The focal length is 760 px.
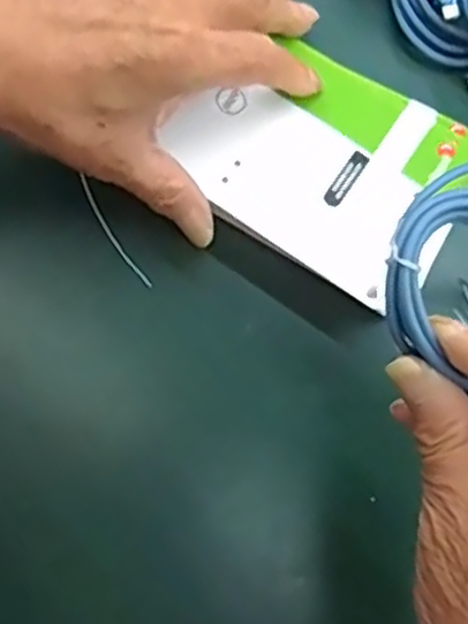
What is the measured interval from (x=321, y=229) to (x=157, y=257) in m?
0.08

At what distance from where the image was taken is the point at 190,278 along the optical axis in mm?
379

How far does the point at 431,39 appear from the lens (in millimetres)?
422

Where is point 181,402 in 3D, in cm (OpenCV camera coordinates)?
(-2.7, 4.7, 38.5)

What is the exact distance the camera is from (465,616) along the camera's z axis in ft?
0.81

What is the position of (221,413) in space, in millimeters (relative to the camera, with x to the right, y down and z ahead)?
(-7, 53, 386)

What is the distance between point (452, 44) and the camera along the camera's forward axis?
0.42 meters

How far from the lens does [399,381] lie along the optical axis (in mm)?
270

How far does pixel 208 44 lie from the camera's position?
1.058 feet

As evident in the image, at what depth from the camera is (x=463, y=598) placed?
0.807ft

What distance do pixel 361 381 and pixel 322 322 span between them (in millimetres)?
35

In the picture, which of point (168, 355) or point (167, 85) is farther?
point (168, 355)

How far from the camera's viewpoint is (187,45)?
12.54 inches

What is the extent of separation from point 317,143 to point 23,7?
0.495 ft

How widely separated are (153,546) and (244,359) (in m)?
0.10

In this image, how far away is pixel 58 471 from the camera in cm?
37.6

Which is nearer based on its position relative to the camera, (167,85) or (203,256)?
(167,85)

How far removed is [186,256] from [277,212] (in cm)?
4.9

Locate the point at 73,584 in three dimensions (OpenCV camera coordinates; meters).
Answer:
(-0.081, 0.137, 0.370)

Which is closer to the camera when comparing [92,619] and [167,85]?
[167,85]

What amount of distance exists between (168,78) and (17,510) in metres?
0.22
